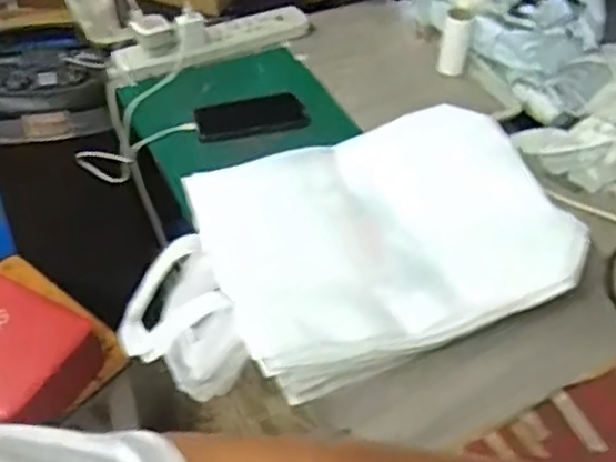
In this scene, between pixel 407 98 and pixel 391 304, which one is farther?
pixel 407 98

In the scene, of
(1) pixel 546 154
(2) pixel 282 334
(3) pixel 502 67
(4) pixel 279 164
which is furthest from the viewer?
(3) pixel 502 67

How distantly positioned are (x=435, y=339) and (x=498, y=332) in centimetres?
10.9

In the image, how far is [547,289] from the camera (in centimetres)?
82.1

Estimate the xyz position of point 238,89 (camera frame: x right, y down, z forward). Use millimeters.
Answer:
(-113, -229, 1202)

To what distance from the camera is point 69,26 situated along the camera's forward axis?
1.39 meters

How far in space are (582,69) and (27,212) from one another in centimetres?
93.3

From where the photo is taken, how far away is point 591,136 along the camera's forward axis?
1.05 m

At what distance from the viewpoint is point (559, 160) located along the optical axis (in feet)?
3.50

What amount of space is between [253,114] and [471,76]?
379 millimetres

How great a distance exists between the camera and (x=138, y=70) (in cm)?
118.6

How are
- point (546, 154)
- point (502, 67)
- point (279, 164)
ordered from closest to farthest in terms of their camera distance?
point (279, 164)
point (546, 154)
point (502, 67)

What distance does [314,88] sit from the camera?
4.098 ft

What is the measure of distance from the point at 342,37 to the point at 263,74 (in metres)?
0.17

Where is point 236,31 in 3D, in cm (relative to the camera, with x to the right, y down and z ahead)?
(-11.9, -33.3, 124.4)

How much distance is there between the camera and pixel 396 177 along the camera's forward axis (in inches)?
39.00

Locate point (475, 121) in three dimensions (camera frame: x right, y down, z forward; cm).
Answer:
(22.4, -14.6, 99.8)

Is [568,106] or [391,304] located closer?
[391,304]

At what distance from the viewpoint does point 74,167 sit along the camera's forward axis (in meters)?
1.20

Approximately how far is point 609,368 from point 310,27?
2.857ft

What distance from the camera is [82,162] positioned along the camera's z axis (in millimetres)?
1183

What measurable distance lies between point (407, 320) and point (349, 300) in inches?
2.66
